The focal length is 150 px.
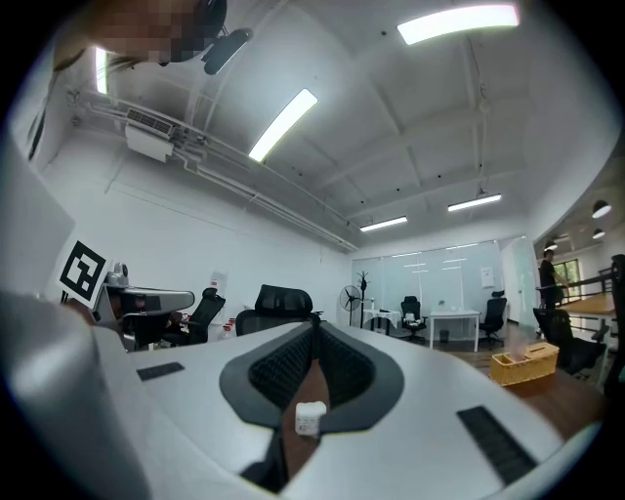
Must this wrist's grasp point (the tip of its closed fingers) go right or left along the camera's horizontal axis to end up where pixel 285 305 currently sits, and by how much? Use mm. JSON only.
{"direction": "left", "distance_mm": 176}

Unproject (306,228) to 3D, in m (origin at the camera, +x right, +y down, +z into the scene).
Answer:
(-0.262, -0.556, 3.593)

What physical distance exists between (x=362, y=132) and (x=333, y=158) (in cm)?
81.0

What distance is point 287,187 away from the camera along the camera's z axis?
3.42 metres

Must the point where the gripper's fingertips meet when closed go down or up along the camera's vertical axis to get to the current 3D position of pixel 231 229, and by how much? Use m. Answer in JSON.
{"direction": "up", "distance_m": 0.447}

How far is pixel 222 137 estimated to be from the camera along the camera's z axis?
2081 millimetres

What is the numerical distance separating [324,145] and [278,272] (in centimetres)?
278.2

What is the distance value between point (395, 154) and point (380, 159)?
0.31 metres

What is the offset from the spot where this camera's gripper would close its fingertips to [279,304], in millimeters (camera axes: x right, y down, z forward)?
(-205, 255, 695)

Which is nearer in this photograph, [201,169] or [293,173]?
[201,169]

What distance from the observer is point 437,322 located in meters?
2.74

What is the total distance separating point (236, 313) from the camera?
92.87 inches

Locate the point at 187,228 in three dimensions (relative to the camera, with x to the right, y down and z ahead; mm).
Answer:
(-2178, -381, 2009)

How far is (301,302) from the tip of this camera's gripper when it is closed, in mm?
817

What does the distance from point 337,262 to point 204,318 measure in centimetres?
388.7

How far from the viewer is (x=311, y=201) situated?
3.85 metres

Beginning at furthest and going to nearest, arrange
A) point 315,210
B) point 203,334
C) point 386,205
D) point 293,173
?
point 315,210, point 386,205, point 293,173, point 203,334

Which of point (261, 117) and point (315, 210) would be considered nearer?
point (261, 117)

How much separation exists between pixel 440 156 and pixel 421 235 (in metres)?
2.15

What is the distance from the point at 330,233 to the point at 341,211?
1.05m

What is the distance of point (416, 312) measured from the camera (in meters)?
3.10

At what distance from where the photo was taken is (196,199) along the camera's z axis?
7.072ft

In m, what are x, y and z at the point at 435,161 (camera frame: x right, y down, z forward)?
(2.454, -1.850, 2.288)

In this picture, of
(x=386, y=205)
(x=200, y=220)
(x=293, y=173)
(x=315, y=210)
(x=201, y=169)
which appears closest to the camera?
(x=201, y=169)

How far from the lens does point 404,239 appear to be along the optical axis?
12.999ft

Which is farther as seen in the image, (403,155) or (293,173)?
(293,173)

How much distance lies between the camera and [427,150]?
6.967 feet
